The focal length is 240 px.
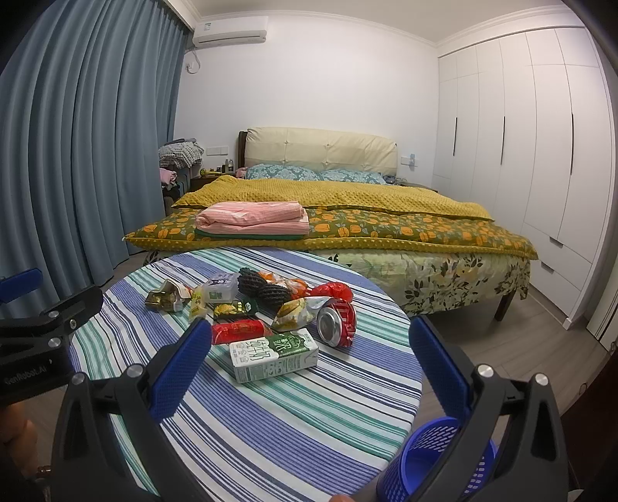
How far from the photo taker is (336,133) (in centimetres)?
228.3

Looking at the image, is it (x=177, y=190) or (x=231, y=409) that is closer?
(x=231, y=409)

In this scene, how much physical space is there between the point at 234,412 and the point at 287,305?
19.0 centimetres

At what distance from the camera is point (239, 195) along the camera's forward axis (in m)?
1.142

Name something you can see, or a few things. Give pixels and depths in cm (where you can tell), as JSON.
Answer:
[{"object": "blue mesh bin", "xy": [421, 462]}, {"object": "crushed red can", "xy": [337, 322], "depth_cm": 35.0}, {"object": "red wrapper", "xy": [240, 331], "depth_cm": 32.3}, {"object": "burger-print wrapper", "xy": [295, 312], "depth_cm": 35.2}, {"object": "milk carton", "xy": [273, 358], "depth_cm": 28.8}, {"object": "bed", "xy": [386, 224]}]

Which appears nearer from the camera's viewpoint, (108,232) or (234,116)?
(108,232)

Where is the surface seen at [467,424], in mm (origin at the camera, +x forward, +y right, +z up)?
(42, 44, -47)

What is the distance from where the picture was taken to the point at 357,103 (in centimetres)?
224.6

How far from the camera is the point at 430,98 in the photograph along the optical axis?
7.301 feet

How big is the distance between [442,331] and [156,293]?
1.187 m

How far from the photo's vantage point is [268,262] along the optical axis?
61.2cm

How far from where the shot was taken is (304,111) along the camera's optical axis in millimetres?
2257

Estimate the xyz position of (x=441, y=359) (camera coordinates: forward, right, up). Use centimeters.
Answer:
(7.6, 5.2, -4.0)

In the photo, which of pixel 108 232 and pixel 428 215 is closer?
pixel 428 215

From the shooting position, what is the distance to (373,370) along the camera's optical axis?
0.319 m

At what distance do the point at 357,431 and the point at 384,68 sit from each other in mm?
3155

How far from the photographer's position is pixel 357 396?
10.84 inches

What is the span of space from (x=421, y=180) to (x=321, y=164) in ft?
4.521
